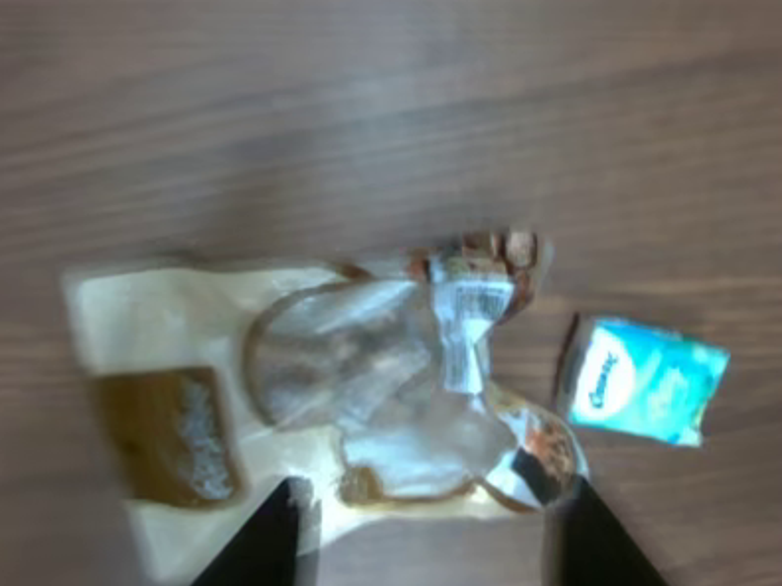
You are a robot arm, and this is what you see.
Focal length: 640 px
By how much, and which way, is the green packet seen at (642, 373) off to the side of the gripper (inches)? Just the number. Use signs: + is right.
4.7
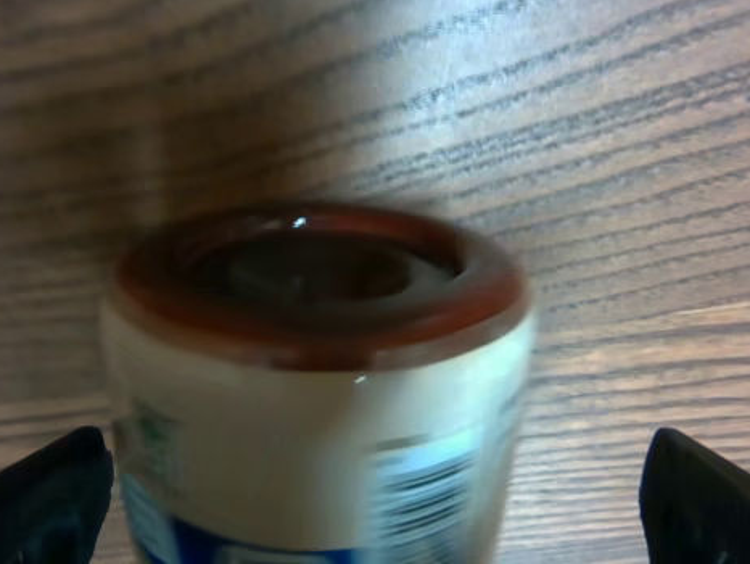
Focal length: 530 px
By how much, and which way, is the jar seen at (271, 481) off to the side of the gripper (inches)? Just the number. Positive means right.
-0.4
